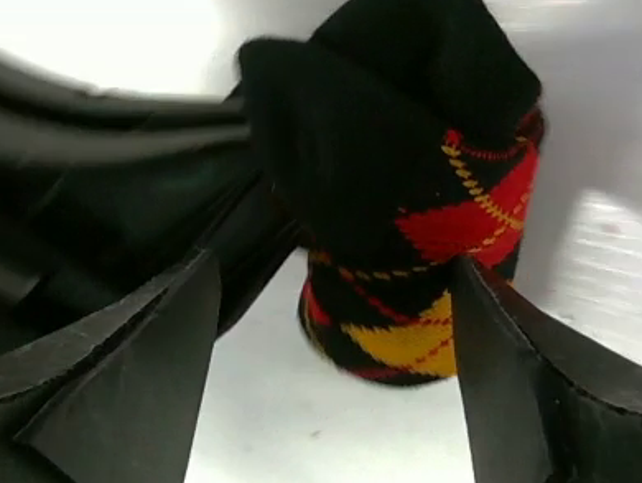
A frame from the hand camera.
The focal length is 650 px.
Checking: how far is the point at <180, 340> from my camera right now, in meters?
0.119 meters.
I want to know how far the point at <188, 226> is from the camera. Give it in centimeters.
I'd say 17.8 centimeters.
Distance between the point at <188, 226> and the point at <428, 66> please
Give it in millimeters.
Approximately 79 millimeters.
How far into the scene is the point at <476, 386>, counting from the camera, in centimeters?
It's about 11.4 centimeters away.
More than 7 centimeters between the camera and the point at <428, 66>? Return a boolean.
true
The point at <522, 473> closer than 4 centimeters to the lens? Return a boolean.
false
